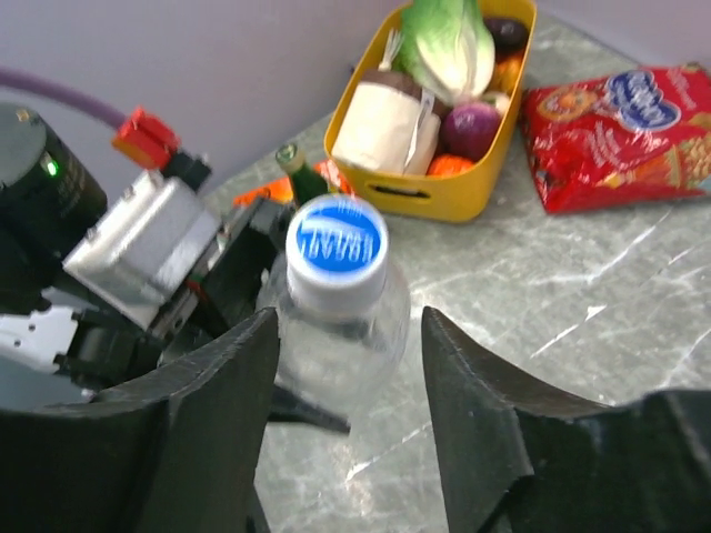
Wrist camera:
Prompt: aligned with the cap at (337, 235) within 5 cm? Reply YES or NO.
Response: YES

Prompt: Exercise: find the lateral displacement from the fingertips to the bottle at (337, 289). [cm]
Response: left 0.2 cm

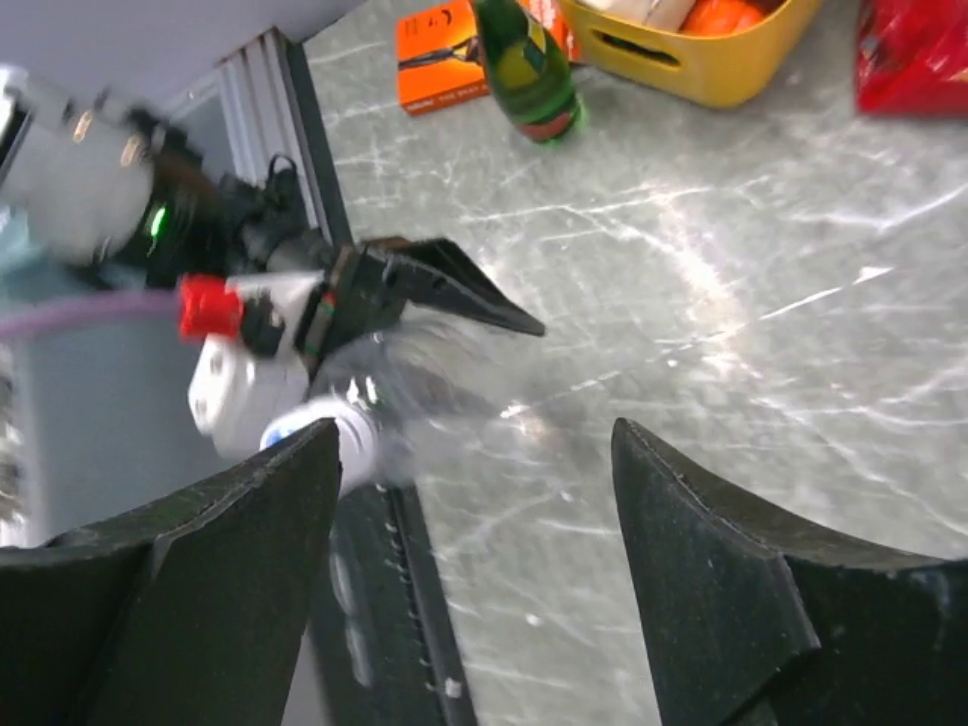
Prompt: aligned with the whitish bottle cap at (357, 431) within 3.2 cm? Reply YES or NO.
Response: NO

